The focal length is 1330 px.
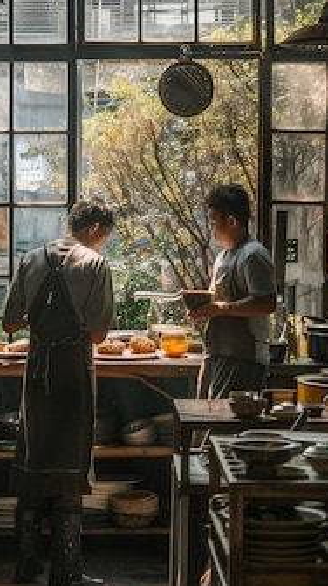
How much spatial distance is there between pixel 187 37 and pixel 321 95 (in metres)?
0.90

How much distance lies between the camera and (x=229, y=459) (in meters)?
4.05

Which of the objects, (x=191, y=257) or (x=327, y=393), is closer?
(x=327, y=393)

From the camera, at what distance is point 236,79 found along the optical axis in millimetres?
8125

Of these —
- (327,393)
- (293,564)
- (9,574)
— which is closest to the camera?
(293,564)

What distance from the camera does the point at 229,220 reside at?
22.5ft

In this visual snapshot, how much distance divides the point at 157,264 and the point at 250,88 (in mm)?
1231

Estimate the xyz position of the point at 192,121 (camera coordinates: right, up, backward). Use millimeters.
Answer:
(179, 1064, -8189)

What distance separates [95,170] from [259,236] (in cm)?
110

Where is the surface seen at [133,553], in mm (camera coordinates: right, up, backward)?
(-176, -1496, -7765)

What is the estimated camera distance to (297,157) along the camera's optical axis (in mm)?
8100

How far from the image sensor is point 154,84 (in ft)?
26.9

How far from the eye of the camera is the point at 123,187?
8.23m

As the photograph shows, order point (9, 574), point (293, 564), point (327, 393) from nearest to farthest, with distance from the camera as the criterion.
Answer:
point (293, 564) < point (327, 393) < point (9, 574)

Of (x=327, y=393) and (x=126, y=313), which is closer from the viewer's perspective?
(x=327, y=393)

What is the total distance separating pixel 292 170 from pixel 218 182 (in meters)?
0.46

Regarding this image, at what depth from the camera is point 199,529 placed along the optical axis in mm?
5719

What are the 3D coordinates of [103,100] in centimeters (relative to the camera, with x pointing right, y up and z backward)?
(-37, 119, -817)

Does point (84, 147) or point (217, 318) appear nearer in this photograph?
point (217, 318)

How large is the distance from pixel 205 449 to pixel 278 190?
252 centimetres

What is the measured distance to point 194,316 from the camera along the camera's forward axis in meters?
6.67

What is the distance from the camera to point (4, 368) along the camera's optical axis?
761cm

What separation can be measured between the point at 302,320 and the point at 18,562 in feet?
7.34
